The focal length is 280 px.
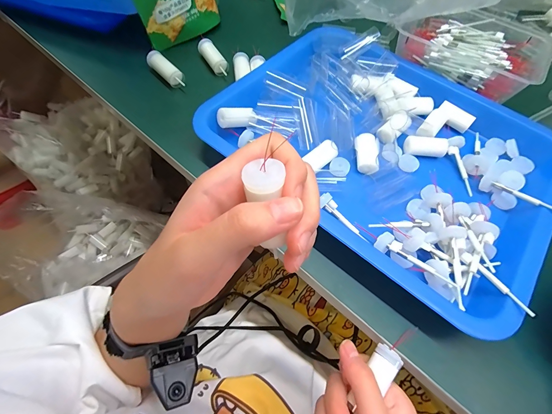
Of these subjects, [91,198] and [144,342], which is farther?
[91,198]

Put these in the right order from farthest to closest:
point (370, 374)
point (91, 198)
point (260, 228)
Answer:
point (91, 198) > point (370, 374) > point (260, 228)

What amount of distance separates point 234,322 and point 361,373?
258 millimetres

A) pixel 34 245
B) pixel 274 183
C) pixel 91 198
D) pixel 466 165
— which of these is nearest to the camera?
pixel 274 183

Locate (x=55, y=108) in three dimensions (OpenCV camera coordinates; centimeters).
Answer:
(-62.0, -27.8, 78.5)

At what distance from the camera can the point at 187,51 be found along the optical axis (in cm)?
38.1

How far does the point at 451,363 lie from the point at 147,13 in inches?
19.02

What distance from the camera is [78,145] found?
69.7 centimetres

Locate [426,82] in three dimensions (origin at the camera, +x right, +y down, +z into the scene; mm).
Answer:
(181, -149, 335)

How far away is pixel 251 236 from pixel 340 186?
0.183 meters

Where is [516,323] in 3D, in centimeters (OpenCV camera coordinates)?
(17.2, 8.4, 20.0)

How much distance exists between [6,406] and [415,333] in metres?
0.307

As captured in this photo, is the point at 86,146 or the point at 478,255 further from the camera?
the point at 86,146

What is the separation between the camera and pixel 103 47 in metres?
0.421

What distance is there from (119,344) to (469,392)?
0.265 meters

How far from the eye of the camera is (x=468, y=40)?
35.8 centimetres

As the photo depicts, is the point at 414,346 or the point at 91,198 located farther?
the point at 91,198

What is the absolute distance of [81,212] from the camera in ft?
2.158

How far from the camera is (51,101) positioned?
0.807 meters

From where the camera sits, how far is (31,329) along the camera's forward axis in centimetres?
24.6

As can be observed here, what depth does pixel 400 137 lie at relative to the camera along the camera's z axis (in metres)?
0.318

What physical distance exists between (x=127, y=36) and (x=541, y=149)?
54.4cm

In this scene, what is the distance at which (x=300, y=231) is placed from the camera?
0.138m
